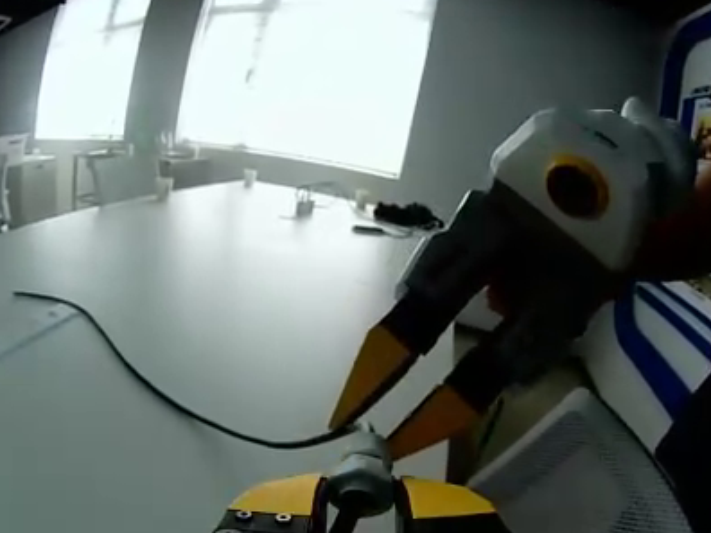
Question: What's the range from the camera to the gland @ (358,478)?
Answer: 100 mm.

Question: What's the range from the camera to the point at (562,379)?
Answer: 2141 mm.

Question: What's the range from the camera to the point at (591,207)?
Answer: 126 mm.

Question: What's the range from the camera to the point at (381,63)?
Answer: 2336 mm.

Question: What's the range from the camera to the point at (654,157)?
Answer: 116 mm.

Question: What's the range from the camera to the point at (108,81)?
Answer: 2913 mm.

